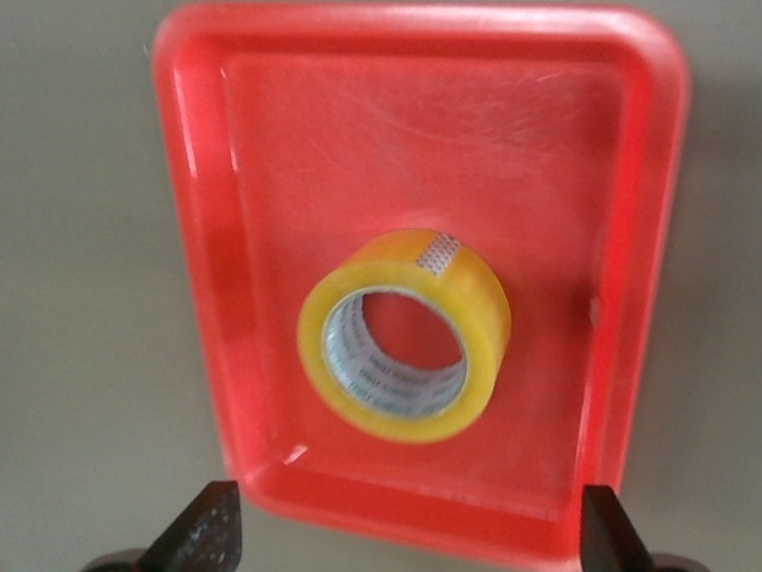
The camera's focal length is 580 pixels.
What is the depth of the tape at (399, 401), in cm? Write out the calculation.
Actual span ~ 12.2 cm
Edges: (330, 406), (492, 272)
Span in pixels = sqrt((492 - 330)**2 + (406 - 272)**2) = 210 px
Depth = focal length * actual span / span in pixels = 580 * 12.2 / 210 = 33.7 cm
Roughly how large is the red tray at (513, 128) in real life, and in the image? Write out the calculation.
Actual span ~ 26.7 cm
Edges: (193, 285), (652, 291)
Span in pixels = sqrt((652 - 193)**2 + (291 - 285)**2) = 459 px
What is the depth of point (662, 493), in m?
0.36
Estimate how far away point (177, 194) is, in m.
0.33
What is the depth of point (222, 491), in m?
0.14
